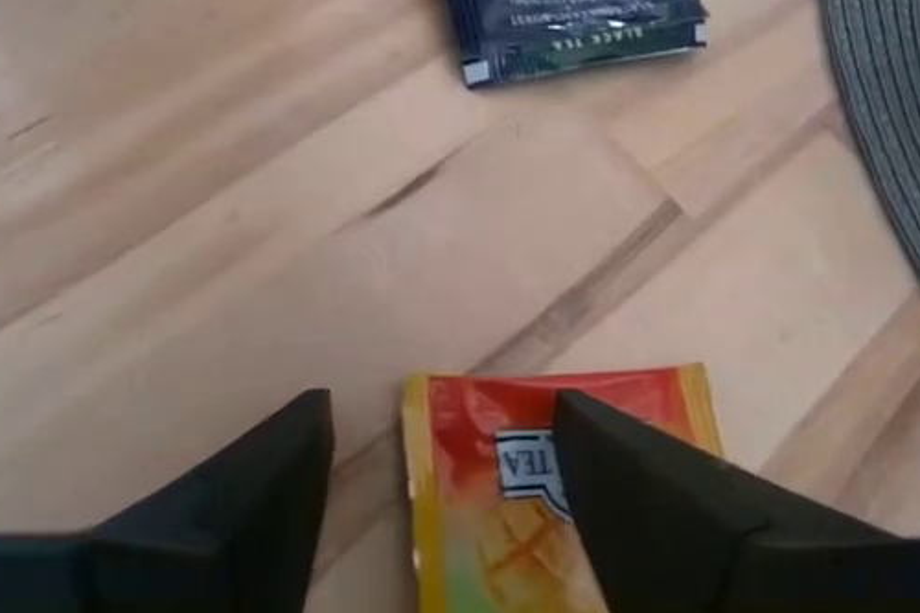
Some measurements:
- Camera view: the dark sachet at (540, 26) left or right of the gripper? Tell me briefly.
- Right, no doubt.
- Before approaching the orange-yellow tea sachet at (506, 580), how far must I move horizontally and vertically to be lined up? Round it. Answer in a sentence.
- Go 1 cm to the right and 2 cm down.
- vertical distance from gripper axis to the dark sachet at (540, 26) (gripper frame)? Round it. Answer in a sentence.
- The dark sachet at (540, 26) is 7 cm up.
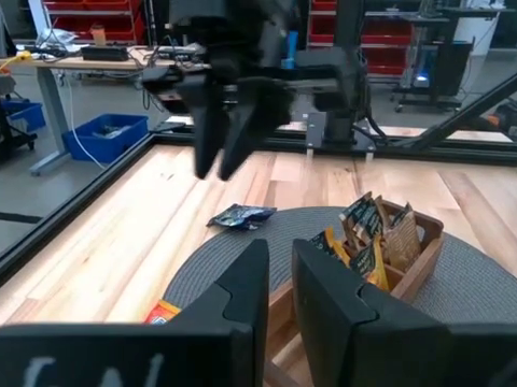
- Camera view: the wooden tray at (288, 356) left or right of the gripper? Tell me briefly.
- Right, no doubt.
- vertical distance from gripper axis to the wooden tray at (288, 356) (gripper frame)? Round it. Answer in a sentence.
- The wooden tray at (288, 356) is 16 cm down.
